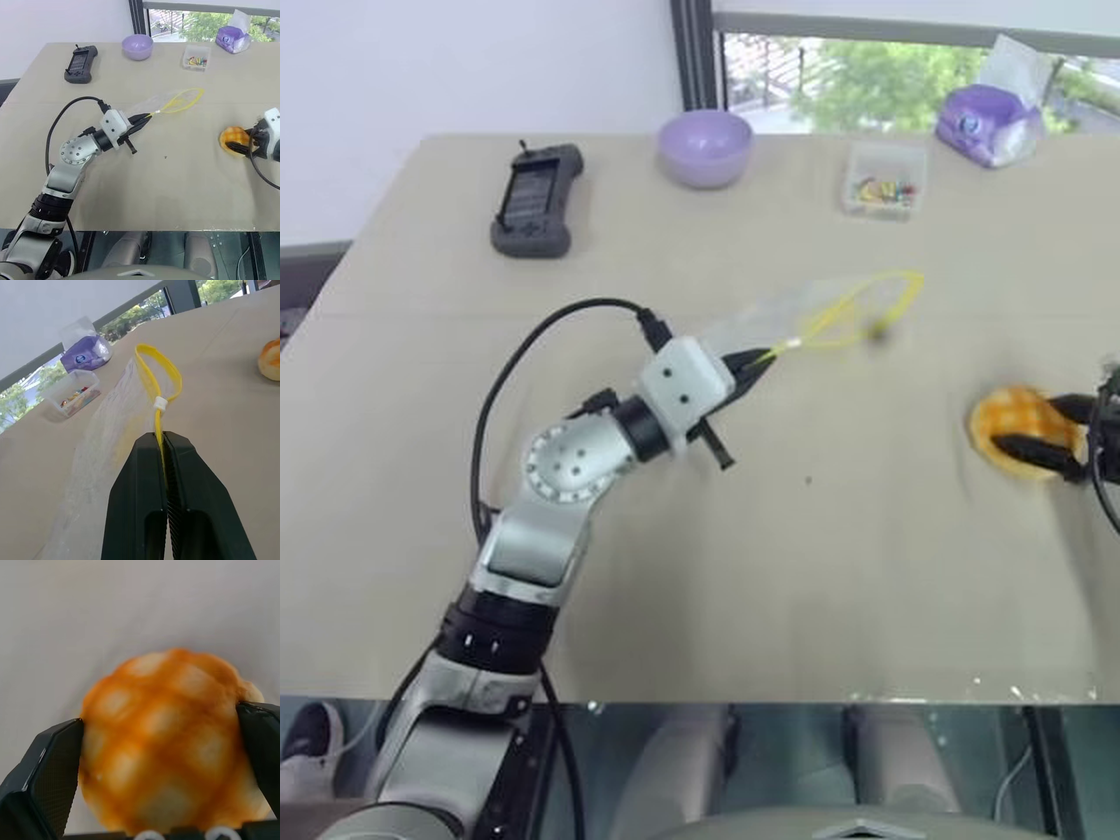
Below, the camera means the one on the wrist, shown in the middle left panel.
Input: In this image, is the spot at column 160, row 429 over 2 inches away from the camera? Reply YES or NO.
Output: YES
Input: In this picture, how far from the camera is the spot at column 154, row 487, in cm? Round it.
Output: Close to 6 centimetres.
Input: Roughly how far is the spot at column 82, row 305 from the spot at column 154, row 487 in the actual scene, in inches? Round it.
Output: That's roughly 36 inches.
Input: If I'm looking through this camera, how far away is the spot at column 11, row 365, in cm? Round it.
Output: Its depth is about 70 centimetres.
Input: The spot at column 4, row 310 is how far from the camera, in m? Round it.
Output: 0.67 metres from the camera.
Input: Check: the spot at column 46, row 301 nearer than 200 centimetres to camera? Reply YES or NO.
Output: YES
